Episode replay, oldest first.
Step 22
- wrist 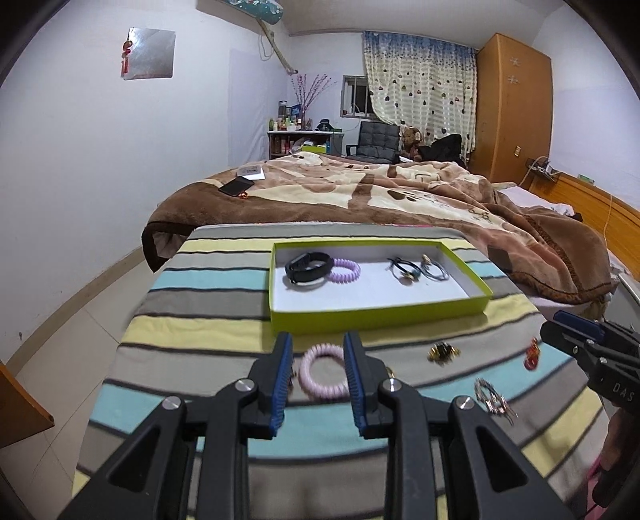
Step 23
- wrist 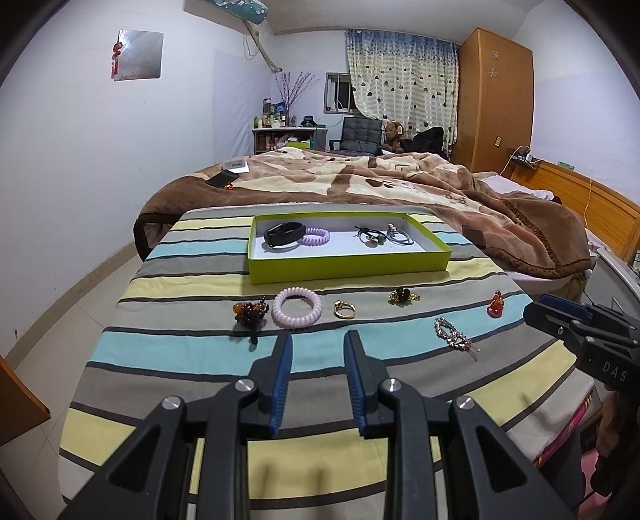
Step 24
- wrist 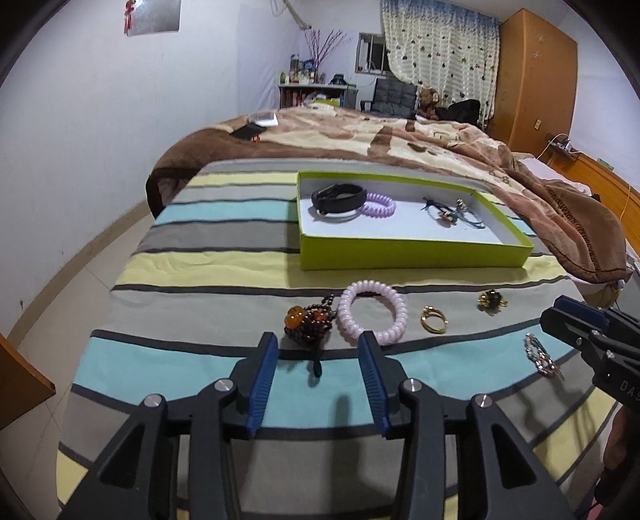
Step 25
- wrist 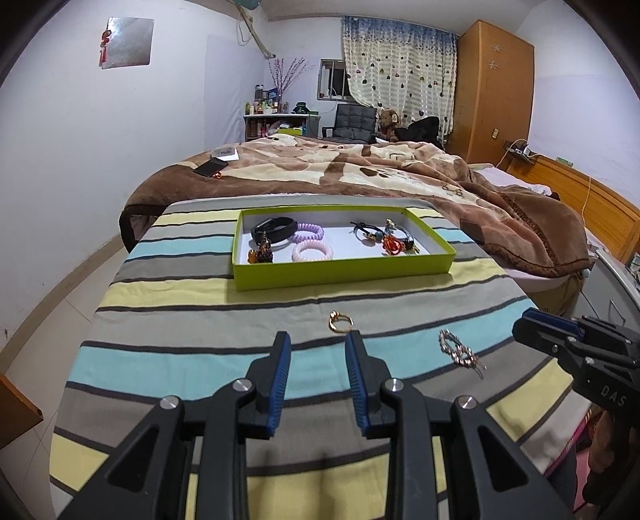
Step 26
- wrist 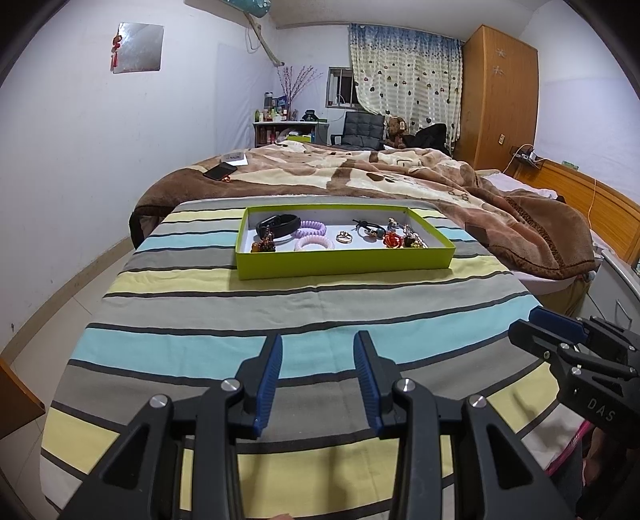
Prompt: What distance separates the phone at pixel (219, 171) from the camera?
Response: about 86.6 cm

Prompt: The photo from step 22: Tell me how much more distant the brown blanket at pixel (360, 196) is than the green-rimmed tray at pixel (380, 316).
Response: about 66.1 cm

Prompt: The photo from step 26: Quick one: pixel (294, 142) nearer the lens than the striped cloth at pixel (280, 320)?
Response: no

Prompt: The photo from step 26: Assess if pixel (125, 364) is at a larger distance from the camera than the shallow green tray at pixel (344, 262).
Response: no

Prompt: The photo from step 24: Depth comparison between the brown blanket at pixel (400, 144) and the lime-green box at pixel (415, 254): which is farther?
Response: the brown blanket

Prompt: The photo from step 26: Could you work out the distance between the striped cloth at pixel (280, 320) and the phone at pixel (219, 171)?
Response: about 86.6 cm

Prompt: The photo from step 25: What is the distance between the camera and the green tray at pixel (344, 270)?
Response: about 26.3 cm

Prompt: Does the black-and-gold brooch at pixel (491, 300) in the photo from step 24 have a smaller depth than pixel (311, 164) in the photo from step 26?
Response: yes

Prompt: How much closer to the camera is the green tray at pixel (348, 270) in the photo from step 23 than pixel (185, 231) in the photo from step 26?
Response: 5.9 cm

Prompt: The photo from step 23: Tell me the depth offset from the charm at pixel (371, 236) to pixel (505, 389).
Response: about -21.8 cm

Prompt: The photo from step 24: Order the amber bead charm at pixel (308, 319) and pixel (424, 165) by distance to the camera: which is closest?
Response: the amber bead charm at pixel (308, 319)

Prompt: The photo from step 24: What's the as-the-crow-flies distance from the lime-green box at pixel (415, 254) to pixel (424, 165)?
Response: about 62.0 cm

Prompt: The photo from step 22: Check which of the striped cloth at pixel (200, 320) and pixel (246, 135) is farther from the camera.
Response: pixel (246, 135)

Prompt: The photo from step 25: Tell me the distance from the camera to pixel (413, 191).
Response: about 80.9 cm

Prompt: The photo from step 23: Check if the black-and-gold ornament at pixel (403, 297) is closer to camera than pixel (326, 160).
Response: yes

